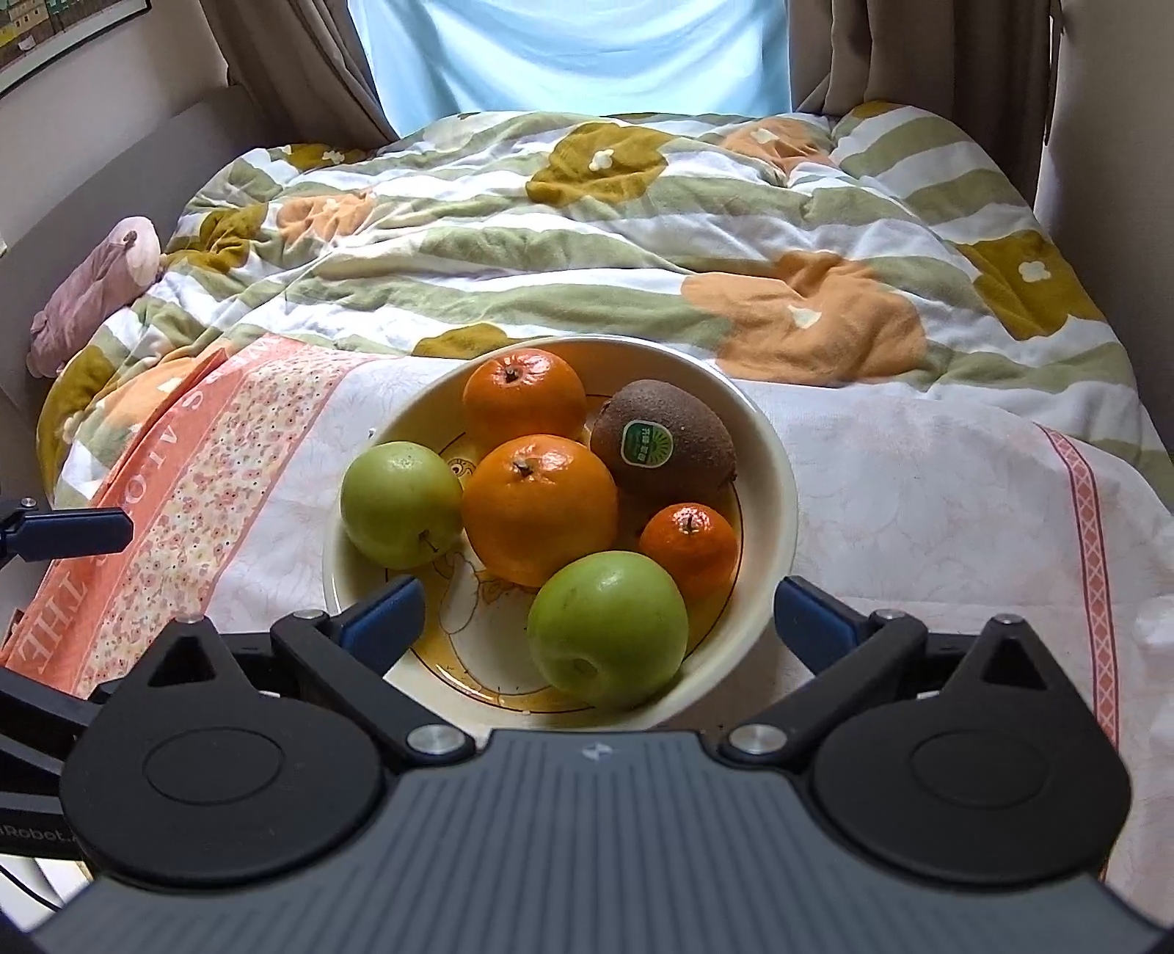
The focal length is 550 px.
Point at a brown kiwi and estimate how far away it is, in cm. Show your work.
Location: (662, 445)
Endpoints: (621, 389), (704, 498)
Size in the image = √((704 - 621)² + (498 - 389)²) = 137 px
Actual size ≈ 5.7 cm
Depth = focal length × actual size / size in the image = 550 × 5.7 / 137 = 22.9 cm
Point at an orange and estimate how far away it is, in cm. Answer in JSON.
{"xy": [540, 505], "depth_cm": 19.2}
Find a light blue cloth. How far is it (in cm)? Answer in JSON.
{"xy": [442, 57], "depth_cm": 119.2}
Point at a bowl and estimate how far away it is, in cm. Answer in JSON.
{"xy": [470, 667], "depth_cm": 20.4}
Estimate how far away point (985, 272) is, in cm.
57.3
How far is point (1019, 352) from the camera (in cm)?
47.4
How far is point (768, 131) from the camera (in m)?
0.871
